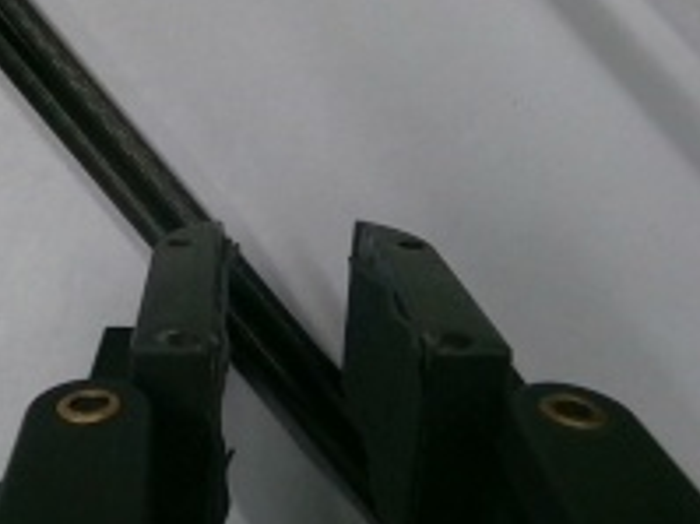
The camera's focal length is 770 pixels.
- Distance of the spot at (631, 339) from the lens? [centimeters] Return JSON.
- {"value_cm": 11.9}
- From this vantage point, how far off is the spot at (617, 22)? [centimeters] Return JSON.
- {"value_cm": 13.7}
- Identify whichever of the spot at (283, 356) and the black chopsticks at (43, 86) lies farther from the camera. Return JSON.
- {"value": "black chopsticks at (43, 86)"}
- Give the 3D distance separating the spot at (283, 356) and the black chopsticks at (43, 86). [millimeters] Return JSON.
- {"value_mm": 63}
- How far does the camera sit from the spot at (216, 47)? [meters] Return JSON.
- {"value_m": 0.125}
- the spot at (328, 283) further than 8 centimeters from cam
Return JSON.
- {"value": true}
